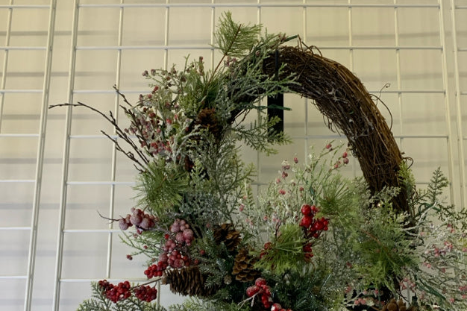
Input: Grasp planning: width of the pine cone located at [187, 282]? Measure in cm. Leave out the unit.
Output: 4.1
Input: Figure out the length of the pink frosted berry cluster located at [173, 249]. Measure in cm. Leave out the unit.
Output: 8.5
Input: Give me a length estimate for the pine cone located at [187, 282]. Measure in cm. Leave out the unit.
Output: 7.4
